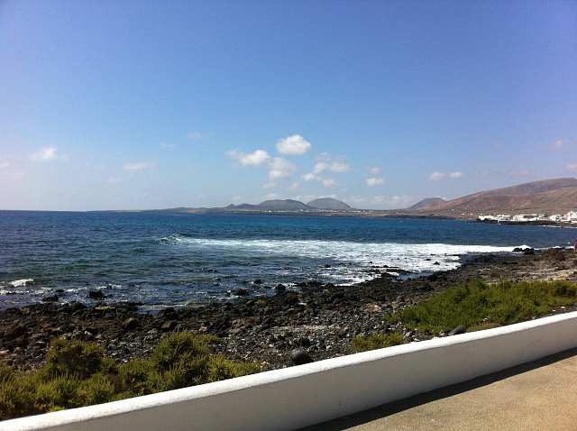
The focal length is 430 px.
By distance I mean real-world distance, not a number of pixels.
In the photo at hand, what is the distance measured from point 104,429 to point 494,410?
3586 millimetres

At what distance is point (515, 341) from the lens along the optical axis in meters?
5.37

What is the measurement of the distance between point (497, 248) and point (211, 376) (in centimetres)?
4627

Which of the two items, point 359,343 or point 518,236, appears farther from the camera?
point 518,236

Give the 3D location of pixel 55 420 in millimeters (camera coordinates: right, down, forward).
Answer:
(-1576, 1387, 2875)

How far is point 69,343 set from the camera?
630cm

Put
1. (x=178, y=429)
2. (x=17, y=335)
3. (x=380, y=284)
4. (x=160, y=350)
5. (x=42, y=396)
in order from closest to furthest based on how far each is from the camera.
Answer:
(x=178, y=429)
(x=42, y=396)
(x=160, y=350)
(x=17, y=335)
(x=380, y=284)

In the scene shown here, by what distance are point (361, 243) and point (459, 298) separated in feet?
129

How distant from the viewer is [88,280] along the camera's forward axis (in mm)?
22391

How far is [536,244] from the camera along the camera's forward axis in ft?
170

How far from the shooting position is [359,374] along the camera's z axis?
4141mm

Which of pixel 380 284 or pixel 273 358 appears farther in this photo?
pixel 380 284

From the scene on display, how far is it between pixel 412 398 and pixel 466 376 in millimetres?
919

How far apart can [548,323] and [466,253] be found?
35.9 meters

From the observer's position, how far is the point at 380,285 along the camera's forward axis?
839 inches

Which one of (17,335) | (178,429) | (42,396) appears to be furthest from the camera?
(17,335)

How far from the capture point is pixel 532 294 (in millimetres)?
12508

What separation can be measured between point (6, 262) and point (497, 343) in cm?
2976

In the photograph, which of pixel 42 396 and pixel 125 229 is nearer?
pixel 42 396

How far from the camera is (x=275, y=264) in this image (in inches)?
1182

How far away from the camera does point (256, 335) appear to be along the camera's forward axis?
38.2 ft

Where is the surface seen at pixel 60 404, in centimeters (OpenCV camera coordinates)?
(-257, 214, 481)

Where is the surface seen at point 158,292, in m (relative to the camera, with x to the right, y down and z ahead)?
(-5.99, 3.55, 19.56)
